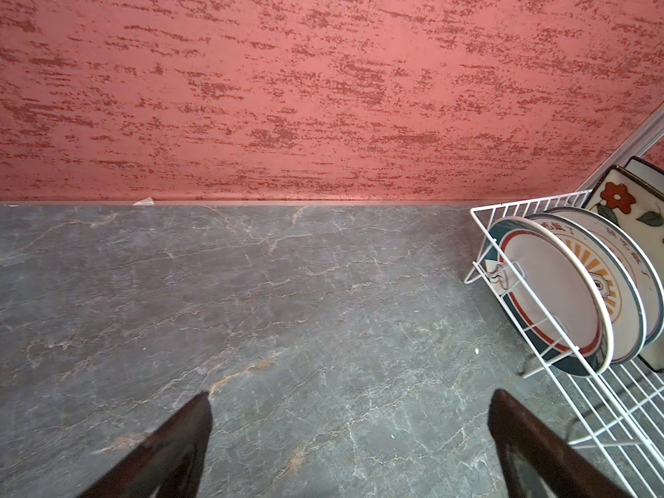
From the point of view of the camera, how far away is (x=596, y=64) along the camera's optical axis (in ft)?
1.384

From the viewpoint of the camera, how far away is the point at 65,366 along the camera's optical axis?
30.8 cm

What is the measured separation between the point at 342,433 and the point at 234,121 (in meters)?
0.396

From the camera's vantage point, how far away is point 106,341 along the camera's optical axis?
32.8cm

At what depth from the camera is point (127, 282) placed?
37.3cm

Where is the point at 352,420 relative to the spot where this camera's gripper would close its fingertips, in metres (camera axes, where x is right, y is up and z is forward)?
(0.018, -0.131, 0.224)

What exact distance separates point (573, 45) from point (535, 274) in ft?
1.081

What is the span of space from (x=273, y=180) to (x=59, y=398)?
14.11 inches

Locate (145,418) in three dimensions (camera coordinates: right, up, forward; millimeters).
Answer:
(-184, -158, 292)

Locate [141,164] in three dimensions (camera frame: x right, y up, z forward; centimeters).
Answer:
(-28.0, 11.6, 43.3)

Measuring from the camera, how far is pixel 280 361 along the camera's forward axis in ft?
1.129

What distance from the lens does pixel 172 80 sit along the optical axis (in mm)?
351

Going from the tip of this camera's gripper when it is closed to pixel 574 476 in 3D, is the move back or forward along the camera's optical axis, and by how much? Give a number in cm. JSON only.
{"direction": "back", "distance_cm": 3.7}

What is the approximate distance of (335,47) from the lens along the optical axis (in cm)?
34.8

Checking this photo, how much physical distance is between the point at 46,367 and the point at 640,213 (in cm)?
69.7

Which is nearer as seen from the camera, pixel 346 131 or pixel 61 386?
pixel 61 386

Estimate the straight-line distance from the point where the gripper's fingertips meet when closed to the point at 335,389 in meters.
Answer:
0.262

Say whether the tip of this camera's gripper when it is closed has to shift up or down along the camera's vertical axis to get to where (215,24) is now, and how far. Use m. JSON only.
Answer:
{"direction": "up", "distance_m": 0.281}

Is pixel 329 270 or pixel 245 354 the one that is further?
pixel 329 270

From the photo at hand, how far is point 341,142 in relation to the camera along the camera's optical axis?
0.454 m

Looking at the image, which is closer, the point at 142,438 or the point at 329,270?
the point at 142,438

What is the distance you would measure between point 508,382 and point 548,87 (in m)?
0.440

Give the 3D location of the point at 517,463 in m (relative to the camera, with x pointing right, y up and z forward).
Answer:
(0.054, -0.059, 0.079)

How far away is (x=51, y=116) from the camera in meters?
0.365

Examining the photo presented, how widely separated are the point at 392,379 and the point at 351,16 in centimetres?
41.3
